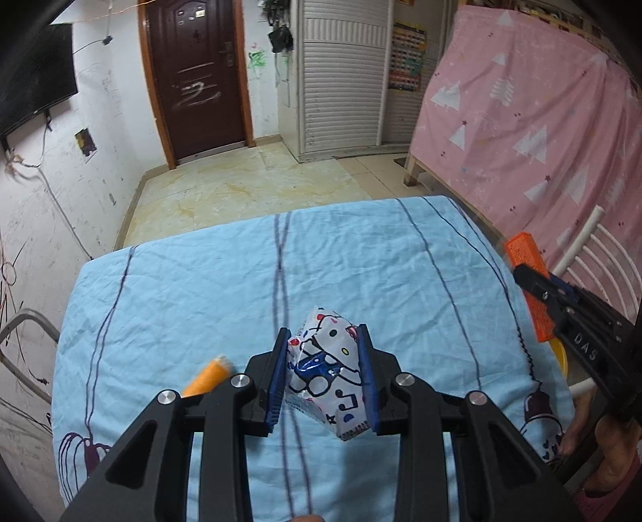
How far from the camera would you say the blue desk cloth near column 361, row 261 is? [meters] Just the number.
0.253
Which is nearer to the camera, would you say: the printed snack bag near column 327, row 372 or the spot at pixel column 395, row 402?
spot at pixel column 395, row 402
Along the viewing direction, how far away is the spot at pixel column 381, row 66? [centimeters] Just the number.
138.9
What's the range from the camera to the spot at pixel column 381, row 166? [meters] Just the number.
1.911
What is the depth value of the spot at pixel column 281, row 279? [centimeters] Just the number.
23.7
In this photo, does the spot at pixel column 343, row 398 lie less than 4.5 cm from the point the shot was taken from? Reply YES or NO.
NO
